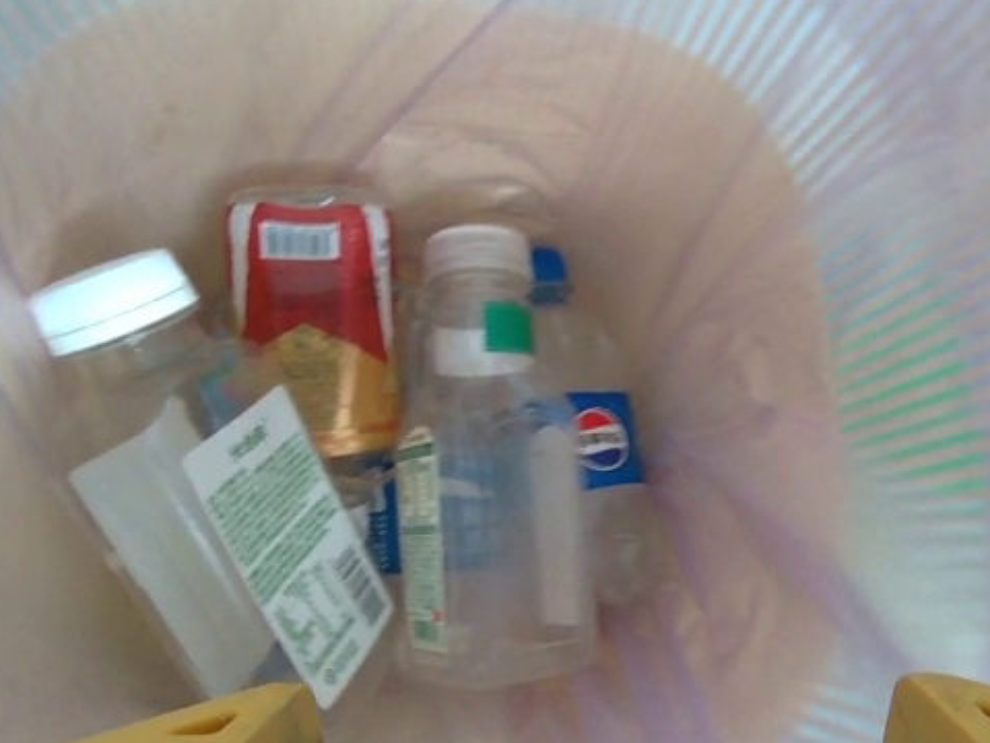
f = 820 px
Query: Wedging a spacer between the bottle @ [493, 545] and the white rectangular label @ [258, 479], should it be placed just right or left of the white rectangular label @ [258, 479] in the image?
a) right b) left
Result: a
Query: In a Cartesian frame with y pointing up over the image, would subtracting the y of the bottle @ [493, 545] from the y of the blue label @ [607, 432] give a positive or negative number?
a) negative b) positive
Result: b
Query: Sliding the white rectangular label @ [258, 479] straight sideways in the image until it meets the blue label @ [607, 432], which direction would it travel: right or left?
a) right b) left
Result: a
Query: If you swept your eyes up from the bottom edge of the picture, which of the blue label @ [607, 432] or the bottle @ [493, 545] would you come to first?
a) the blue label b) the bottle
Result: b
